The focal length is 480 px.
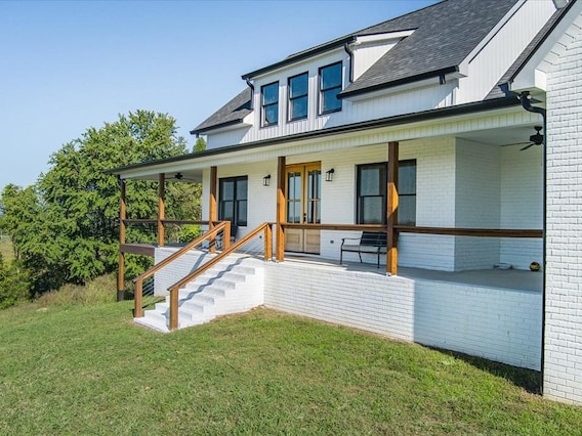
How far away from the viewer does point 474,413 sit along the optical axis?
499 cm

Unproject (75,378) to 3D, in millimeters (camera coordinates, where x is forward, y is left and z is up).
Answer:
(6775, 3019, -2246)

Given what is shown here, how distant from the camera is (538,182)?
31.4 ft

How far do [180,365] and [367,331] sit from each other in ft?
10.6

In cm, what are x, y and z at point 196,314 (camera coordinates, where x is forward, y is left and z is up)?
(955, 188, -192)

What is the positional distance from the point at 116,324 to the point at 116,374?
3607 mm

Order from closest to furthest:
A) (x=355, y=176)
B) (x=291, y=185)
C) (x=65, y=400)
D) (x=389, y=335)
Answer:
(x=65, y=400), (x=389, y=335), (x=355, y=176), (x=291, y=185)

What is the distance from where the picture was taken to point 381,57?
12.6m

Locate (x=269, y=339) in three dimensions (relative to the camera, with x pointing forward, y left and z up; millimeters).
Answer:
(8079, 352, -2044)

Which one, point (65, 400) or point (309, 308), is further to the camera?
point (309, 308)

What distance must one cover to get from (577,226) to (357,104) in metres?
7.50

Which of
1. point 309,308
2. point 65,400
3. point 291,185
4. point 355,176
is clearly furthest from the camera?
point 291,185

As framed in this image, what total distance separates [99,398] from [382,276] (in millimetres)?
4718

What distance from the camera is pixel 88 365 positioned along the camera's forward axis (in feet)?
23.9

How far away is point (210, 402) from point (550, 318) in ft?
13.2

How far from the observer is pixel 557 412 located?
495cm

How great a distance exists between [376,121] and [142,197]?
58.8ft

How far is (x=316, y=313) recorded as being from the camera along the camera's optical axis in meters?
9.41

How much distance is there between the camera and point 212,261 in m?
10.7

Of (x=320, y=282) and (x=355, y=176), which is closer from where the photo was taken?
(x=320, y=282)

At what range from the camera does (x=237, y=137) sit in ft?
51.6

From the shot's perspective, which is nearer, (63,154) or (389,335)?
(389,335)

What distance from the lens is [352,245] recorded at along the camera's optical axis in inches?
434
